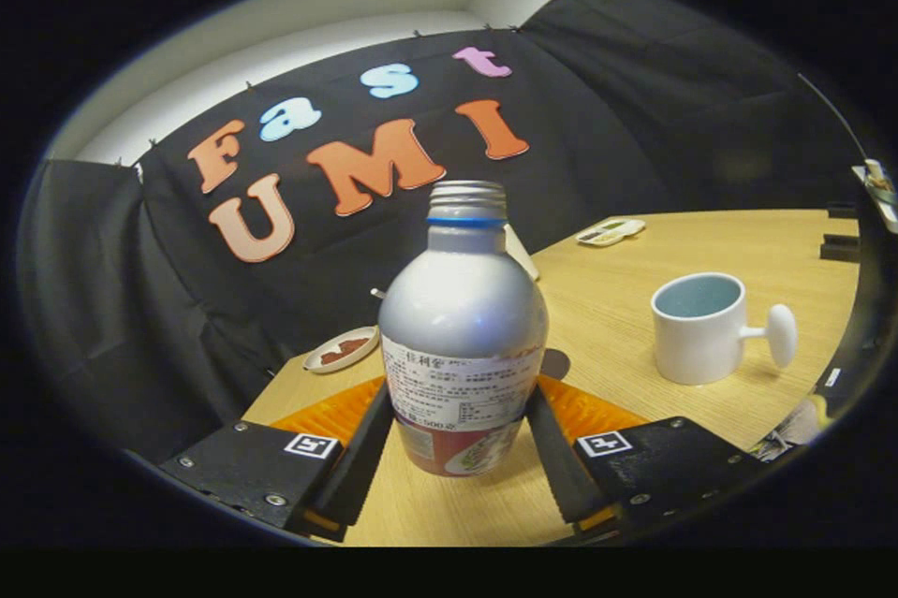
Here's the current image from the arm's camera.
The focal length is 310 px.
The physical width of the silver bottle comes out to 5.7 cm.
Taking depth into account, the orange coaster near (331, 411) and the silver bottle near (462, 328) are 6.6 cm apart.
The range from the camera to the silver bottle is 8.9 cm.
